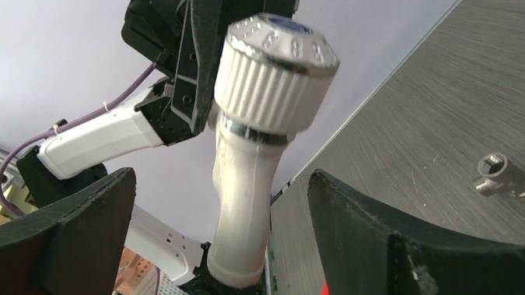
Should the gripper translate right or left in the image frame to increase separation from the grey metal fitting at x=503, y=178? left
In this gripper-camera shot, is the knob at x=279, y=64 positioned more than 2 inches from the fingertips, measured point to point? Answer yes or no. yes
With the blue disc as the reference, is the grey metal fitting to its left or right in the image? right
quick one: in the image, would the blue disc go down or up to get to the grey metal fitting? down
